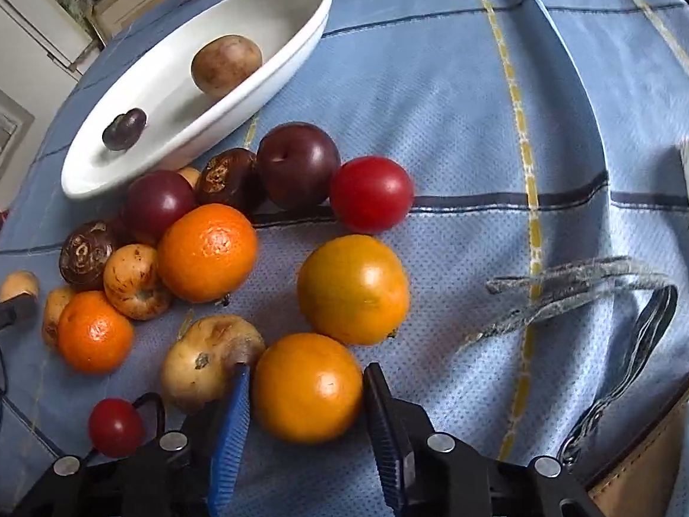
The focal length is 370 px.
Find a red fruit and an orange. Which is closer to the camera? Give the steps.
Red fruit: at (371, 191), depth ≈ 13.1 cm
Orange: at (308, 381), depth ≈ 10.7 cm
Compare the depths: 10.7 < 13.1
Closer to the camera: orange
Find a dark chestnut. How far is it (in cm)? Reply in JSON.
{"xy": [87, 247], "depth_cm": 17.4}
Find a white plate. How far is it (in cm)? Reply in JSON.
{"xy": [282, 14], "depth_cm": 24.5}
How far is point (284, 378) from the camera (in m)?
0.109
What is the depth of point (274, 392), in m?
0.110
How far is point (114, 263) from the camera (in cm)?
16.4
